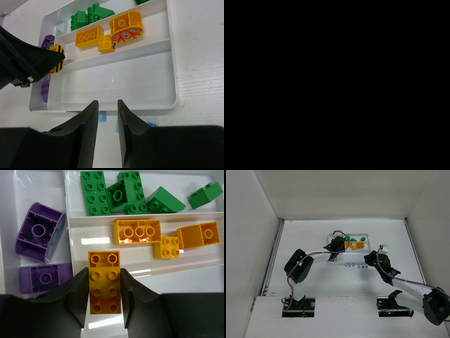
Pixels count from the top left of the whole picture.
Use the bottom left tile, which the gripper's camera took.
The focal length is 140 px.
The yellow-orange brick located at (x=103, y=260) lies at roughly 136 mm from the camera.
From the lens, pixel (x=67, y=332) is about 74 mm away.
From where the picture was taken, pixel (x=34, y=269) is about 156 mm away.
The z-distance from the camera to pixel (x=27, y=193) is 175 mm.
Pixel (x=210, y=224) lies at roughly 189 mm from the camera.
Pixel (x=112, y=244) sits 196 mm from the camera.
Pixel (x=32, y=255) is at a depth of 153 mm.
